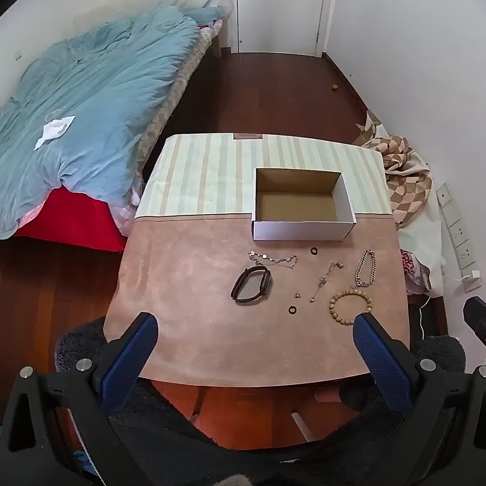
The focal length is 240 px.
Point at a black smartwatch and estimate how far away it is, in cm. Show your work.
Position in the image: (263, 269)
Opposite edges: (231, 290), (270, 278)
Apparent size = √((270 − 231)² + (290 − 278)²) = 41 px
True size ≈ 7.1 cm
Distance = focal length × true size / apparent size = 240 × 7.1 / 41 = 41.6 cm
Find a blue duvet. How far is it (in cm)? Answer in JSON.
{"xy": [110, 76], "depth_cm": 56.6}
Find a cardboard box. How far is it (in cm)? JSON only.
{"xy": [298, 204], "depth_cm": 48.6}
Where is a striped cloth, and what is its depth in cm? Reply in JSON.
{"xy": [203, 173], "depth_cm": 52.3}
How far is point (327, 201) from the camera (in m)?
0.492
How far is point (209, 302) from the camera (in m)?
0.399
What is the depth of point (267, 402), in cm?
67.3
